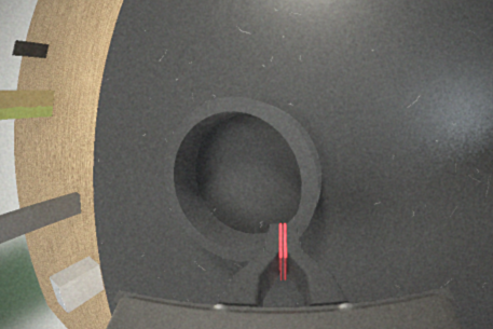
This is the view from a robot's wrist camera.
- how far do the fingers have to go forward to get to the roll of tape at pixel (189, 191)
Roughly is fine.
- about 4 centimetres
- how do i move the hand so it points straight at pixel (378, 121), left/right and up/down
Roughly is fine.
- 5 centimetres right / 4 centimetres up
- From the fingertips, how far forward (along the gripper axis) is pixel (378, 121)? Roughly is fine.
- about 4 centimetres
- Relative to the gripper, how far over to the left or right is the roll of tape? Roughly is fine.
- 6 centimetres left
- What move do the gripper fingers need, in their own frame, to reach pixel (166, 288)? Roughly is fine.
- 10 centimetres left / 11 centimetres down / 4 centimetres forward
- Euclidean distance, fingertips → pixel (210, 15)? Roughly is fine.
- about 15 centimetres
